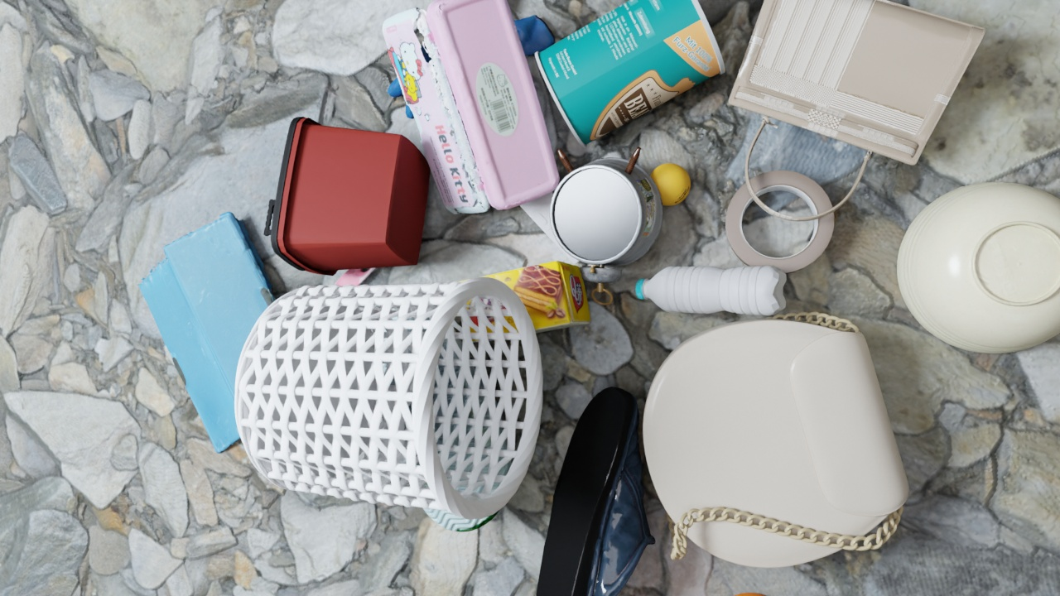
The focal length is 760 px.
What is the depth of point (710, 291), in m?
0.678
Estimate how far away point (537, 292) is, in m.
0.708
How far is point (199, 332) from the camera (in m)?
0.823
